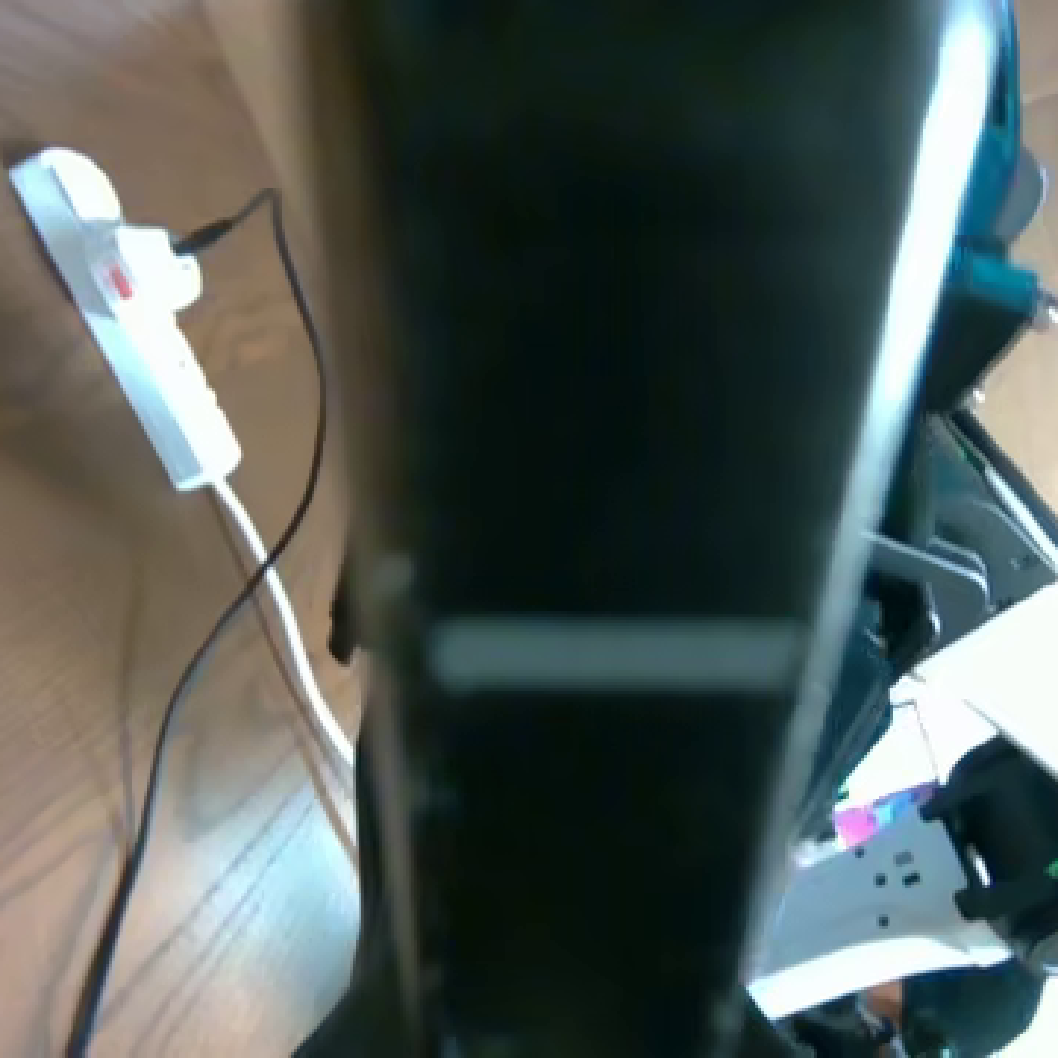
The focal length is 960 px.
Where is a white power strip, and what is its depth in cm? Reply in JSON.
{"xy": [127, 277], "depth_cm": 53.3}
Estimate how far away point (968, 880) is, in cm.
42.0
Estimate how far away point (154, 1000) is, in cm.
42.5
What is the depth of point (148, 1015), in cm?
42.0
